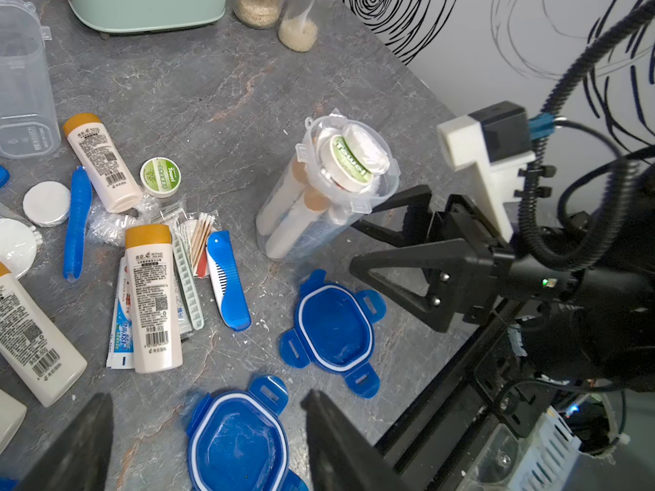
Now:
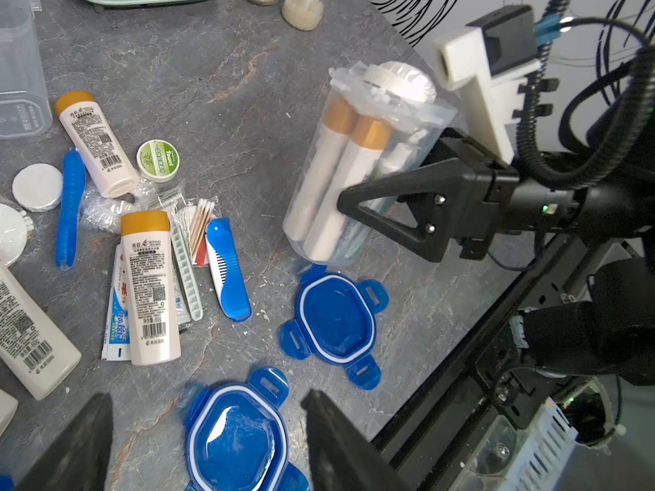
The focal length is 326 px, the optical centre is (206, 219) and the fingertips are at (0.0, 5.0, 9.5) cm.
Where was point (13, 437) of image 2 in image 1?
[21, 443]
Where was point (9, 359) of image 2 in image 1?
[19, 367]
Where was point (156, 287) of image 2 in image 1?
[158, 297]
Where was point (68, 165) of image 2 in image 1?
[75, 182]
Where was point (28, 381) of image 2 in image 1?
[36, 388]
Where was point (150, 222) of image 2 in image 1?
[153, 235]
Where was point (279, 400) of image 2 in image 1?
[279, 408]
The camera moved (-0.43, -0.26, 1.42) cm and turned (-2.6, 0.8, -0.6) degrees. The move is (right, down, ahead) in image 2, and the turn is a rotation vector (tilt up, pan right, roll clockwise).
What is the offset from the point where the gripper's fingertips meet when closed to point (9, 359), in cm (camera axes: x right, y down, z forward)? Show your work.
In image 1: (19, 367)
Lens distortion: small, but non-square pixels can throw off triangulation
Depth by eye ~ 23.6 cm
Right of the camera ~ -14.3 cm
Down from the camera ~ 9.5 cm
From the fingertips = (right, down, depth) - fingertips = (-14.3, 9.5, 23.6) - (0.0, 5.0, 9.5) = (-14.3, 4.5, 14.1) cm
Would the fingertips close on that exact spot? no
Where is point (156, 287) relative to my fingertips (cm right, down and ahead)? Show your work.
In image 1: (158, 297)
Lens distortion: small
Corrected for the turn = (158, 297) rotated by (2.6, -0.8, 0.6) degrees = (153, 281)
Parallax in y = 281 - 287 = -6 px, too small to triangulate
Depth by eye ~ 26.9 cm
Right of the camera ~ -4.2 cm
Down from the camera ~ 5.3 cm
From the fingertips = (right, down, depth) - fingertips = (-4.2, 5.3, 26.9) - (0.0, 5.0, 9.5) = (-4.2, 0.3, 17.4) cm
Would the fingertips close on that exact spot? no
